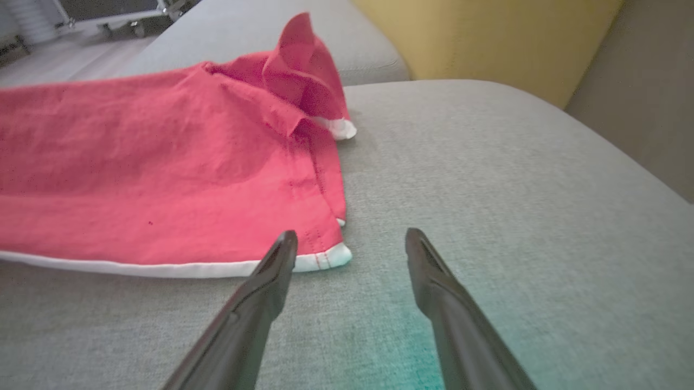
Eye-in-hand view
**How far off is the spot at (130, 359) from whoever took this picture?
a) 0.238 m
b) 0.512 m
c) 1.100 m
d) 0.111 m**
d

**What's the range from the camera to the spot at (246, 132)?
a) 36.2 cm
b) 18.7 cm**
b

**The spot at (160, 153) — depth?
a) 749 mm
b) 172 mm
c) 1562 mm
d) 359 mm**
b

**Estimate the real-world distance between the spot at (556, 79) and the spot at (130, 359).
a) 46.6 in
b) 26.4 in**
b

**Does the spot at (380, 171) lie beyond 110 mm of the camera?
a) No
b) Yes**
b

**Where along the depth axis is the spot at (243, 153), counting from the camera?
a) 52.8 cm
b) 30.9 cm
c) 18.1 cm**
c

